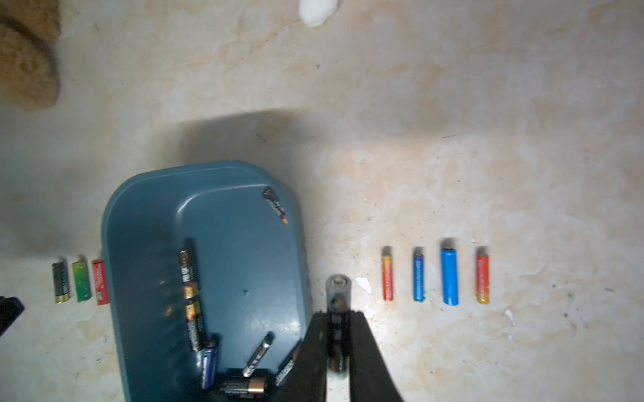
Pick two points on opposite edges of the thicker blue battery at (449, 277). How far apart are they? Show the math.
Physical span ≈ 5.0 cm
Endpoints: (448, 248), (451, 305)
Apparent span = √((451 − 448)² + (305 − 248)²) = 57 px
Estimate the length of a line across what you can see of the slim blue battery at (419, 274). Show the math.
Physical span ≈ 4.4 cm
Endpoints: (419, 253), (419, 301)
Apparent span = 301 − 253 = 48 px
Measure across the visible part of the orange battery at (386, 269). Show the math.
Physical span ≈ 4.3 cm
Endpoints: (386, 253), (388, 300)
Apparent span = √((388 − 386)² + (300 − 253)²) = 47 px
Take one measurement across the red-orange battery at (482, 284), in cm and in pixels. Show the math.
Physical span ≈ 4.5 cm
Endpoints: (482, 252), (483, 303)
Apparent span = √((483 − 482)² + (303 − 252)²) = 51 px
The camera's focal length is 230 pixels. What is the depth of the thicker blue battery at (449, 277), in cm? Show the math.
Depth = focal length × physical span ÷ apparent span = 230 × 5.0 ÷ 57 = 20.2 cm
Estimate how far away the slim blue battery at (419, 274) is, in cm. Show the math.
Depth = focal length × physical span ÷ apparent span = 230 × 4.4 ÷ 48 = 21.1 cm
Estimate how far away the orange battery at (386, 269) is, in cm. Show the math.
Depth = focal length × physical span ÷ apparent span = 230 × 4.3 ÷ 47 = 21.0 cm
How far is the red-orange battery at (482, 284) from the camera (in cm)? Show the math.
Depth = focal length × physical span ÷ apparent span = 230 × 4.5 ÷ 51 = 20.3 cm
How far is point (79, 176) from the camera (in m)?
0.258
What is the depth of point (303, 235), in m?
0.229
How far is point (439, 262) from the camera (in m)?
0.223
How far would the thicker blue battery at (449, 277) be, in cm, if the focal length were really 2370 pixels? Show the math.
Depth = focal length × physical span ÷ apparent span = 2370 × 5.0 ÷ 57 = 207.9 cm
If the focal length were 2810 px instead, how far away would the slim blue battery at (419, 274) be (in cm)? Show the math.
Depth = focal length × physical span ÷ apparent span = 2810 × 4.4 ÷ 48 = 257.6 cm
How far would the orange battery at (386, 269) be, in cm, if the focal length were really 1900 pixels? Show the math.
Depth = focal length × physical span ÷ apparent span = 1900 × 4.3 ÷ 47 = 173.8 cm
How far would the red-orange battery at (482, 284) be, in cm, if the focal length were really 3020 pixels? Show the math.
Depth = focal length × physical span ÷ apparent span = 3020 × 4.5 ÷ 51 = 266.5 cm
